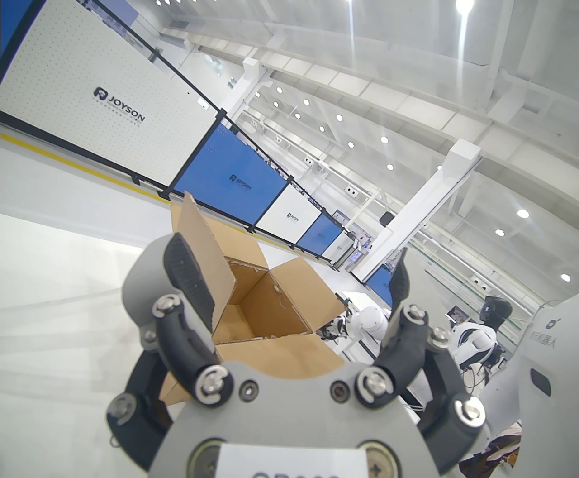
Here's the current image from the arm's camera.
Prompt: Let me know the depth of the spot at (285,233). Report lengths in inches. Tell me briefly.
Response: The estimated depth of the spot at (285,233) from the camera is 177 in.

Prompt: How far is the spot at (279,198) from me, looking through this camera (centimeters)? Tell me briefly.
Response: The spot at (279,198) lies at roughly 372 cm from the camera.

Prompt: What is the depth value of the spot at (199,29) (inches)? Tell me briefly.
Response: Relative to the camera, the spot at (199,29) sits at a depth of 307 in.

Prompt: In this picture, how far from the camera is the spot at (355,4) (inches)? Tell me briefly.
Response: Seen from the camera, the spot at (355,4) lies at a depth of 233 in.

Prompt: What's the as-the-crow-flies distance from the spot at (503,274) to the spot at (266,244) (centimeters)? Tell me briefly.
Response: Between the spot at (503,274) and the spot at (266,244), the distance is 978 cm.

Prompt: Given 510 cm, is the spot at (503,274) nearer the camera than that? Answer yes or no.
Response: No

